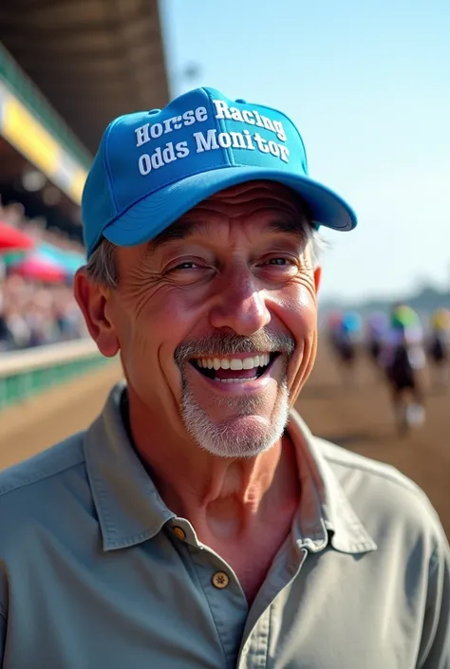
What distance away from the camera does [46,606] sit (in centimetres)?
150

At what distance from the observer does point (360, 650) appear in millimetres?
1594

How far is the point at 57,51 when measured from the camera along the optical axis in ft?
75.0

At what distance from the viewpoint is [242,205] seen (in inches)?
67.8

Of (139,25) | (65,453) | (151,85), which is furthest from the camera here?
(151,85)

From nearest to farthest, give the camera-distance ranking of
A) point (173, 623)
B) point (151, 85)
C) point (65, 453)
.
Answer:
1. point (173, 623)
2. point (65, 453)
3. point (151, 85)

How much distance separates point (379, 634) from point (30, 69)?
24.5 metres

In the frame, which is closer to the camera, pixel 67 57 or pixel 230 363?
pixel 230 363

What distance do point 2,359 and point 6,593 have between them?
33.1 feet

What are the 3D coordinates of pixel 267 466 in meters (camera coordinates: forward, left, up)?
(1.90, -0.11, -0.33)

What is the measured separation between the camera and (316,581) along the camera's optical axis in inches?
64.8

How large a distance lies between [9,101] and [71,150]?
22.9 ft

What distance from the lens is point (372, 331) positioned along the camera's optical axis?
21.8 metres

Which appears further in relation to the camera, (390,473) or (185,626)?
(390,473)

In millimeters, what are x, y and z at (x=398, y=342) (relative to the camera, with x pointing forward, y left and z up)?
(11688, -2682, -118)

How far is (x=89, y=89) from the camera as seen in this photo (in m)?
25.9

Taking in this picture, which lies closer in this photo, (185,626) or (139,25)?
(185,626)

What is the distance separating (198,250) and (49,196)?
65.8ft

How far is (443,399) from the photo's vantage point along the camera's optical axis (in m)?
16.1

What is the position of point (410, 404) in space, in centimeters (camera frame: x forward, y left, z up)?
(1200, -295, -112)

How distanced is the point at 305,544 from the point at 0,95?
1281 centimetres

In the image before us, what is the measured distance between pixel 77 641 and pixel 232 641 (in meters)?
0.31

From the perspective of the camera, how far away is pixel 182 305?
5.56 feet
